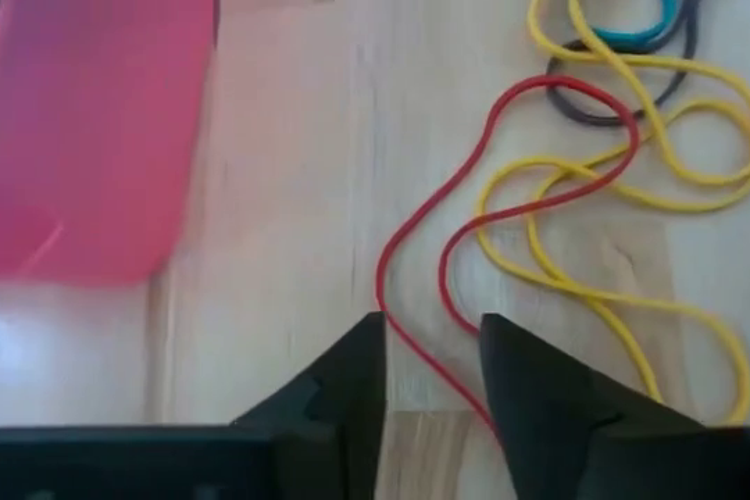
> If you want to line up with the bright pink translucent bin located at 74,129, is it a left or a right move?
My answer: left.
